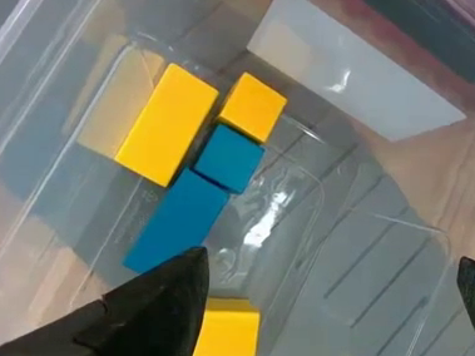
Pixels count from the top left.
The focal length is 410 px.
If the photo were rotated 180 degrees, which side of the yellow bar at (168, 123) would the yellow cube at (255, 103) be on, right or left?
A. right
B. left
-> B
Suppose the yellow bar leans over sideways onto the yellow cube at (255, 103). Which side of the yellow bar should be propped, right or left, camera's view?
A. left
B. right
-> B
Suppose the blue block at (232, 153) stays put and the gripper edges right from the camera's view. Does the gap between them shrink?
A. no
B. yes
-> A
